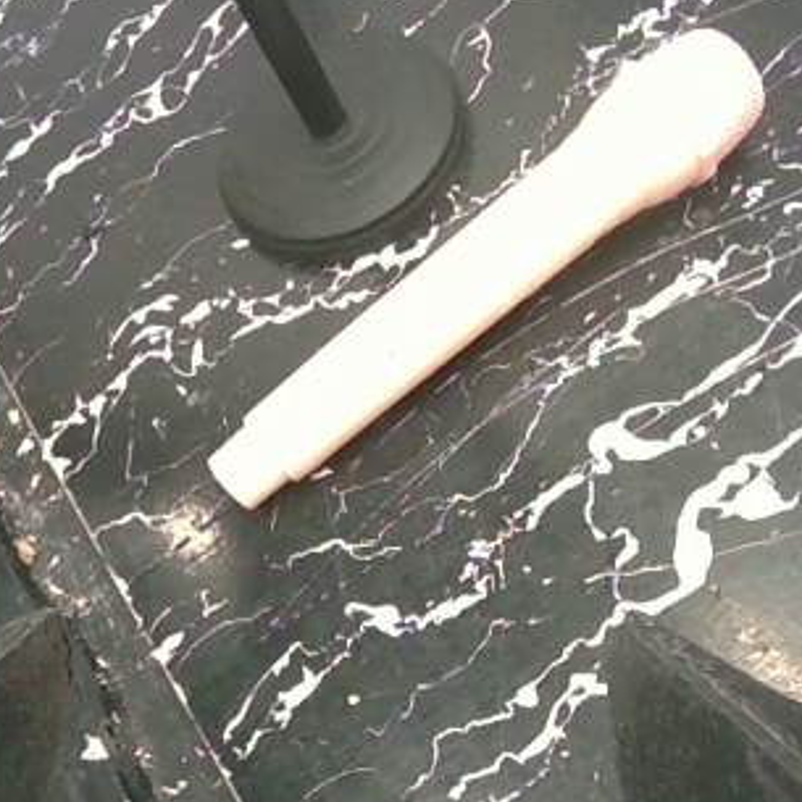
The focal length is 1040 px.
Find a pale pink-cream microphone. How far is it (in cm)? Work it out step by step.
Position in the image: (677, 109)
Endpoints: (252, 505), (741, 51)
Size in pixels = sqrt((741 - 252)^2 + (505 - 51)^2) = 667 px
Actual size: about 23.0 cm
Distance = focal length * actual size / size in pixels = 1040 * 23.0 / 667 = 35.9 cm
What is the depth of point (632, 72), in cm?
36.0
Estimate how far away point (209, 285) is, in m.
0.441
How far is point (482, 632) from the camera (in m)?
0.349
